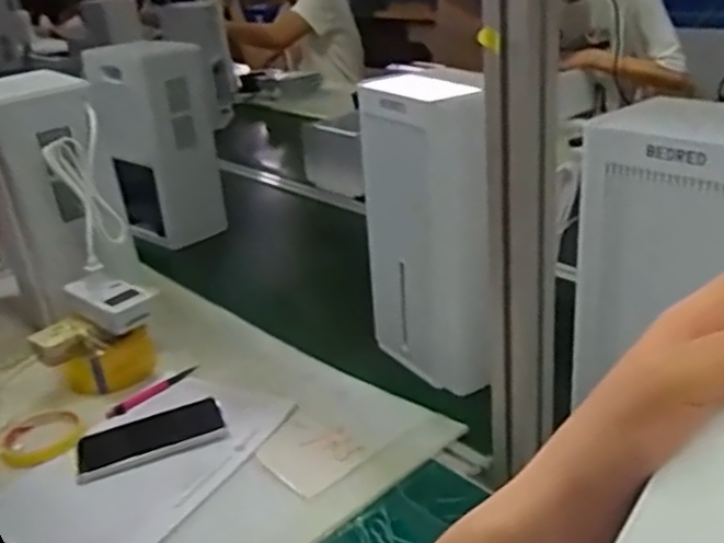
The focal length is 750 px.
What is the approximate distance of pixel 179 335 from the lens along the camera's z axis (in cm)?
107.2

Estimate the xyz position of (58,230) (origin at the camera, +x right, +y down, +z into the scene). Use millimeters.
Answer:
(-432, -59, 1085)

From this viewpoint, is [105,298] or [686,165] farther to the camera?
[105,298]

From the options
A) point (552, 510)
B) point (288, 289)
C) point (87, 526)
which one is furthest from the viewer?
point (288, 289)

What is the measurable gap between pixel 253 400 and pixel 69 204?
376 mm

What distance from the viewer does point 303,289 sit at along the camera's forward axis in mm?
1634

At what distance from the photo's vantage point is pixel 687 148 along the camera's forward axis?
1.884 feet

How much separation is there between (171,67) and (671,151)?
99.6 cm

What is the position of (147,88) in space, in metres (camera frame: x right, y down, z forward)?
(-0.395, -0.338, 1.396)

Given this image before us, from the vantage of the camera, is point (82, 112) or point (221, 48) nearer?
point (82, 112)

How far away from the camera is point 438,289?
0.925 m

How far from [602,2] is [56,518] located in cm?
179.6

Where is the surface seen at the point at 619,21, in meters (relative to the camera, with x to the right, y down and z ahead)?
(0.665, -0.646, 1.911)

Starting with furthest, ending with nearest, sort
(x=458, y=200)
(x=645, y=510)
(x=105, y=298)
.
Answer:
(x=105, y=298) → (x=458, y=200) → (x=645, y=510)

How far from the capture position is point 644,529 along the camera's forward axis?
21.3 cm

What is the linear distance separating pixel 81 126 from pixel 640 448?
0.940 metres

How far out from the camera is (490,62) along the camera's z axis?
21.88 inches

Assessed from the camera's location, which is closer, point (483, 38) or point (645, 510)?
point (645, 510)

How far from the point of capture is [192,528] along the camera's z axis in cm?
72.0

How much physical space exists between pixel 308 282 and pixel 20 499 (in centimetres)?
90.0

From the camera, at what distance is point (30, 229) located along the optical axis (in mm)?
1136

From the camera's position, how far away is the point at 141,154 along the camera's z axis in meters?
1.467

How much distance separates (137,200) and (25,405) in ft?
2.298
